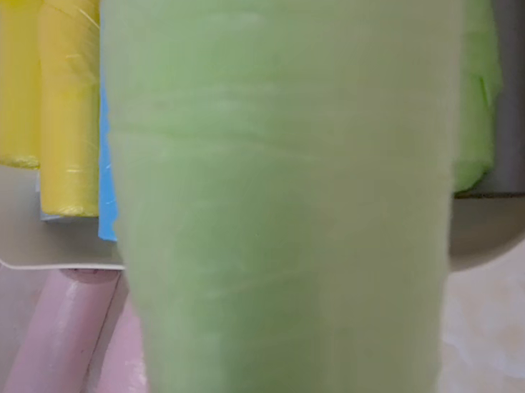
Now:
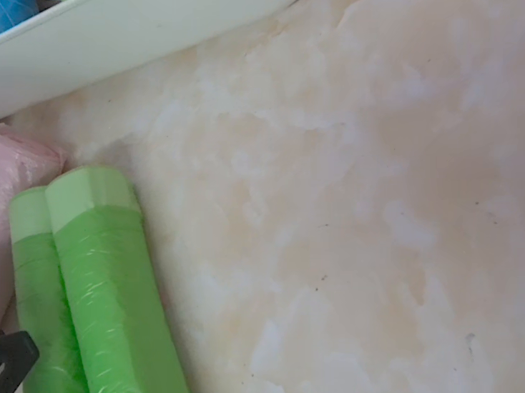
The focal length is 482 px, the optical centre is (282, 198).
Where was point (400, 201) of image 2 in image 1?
out of view
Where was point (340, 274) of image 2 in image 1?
out of view
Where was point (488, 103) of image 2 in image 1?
out of view
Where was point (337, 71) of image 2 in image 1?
out of view
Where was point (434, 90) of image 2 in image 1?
out of view
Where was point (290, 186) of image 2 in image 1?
out of view
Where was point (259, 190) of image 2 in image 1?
out of view
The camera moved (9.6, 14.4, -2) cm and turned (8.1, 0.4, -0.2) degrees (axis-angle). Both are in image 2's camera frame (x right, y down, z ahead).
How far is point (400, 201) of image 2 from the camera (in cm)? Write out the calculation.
Match in image 1: out of view, so can't triangulate
Depth by eye ≈ 21.0 cm
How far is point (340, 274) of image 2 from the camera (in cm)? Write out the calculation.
Match in image 1: out of view, so can't triangulate
Depth by eye ≈ 21.9 cm
